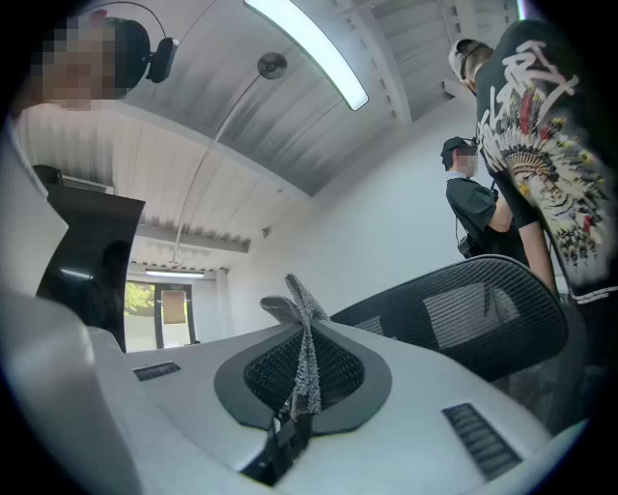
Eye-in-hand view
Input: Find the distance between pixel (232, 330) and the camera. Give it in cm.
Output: Roughly 413.8 cm.
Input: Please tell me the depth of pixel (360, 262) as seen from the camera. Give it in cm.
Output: It's about 208.6 cm away.
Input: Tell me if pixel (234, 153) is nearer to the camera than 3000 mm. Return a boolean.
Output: True
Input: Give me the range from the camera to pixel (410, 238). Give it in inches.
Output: Maybe 66.2 in.
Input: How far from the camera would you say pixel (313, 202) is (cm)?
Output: Maybe 277.5 cm.
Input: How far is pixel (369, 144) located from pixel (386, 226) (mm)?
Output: Estimated: 1542 mm.
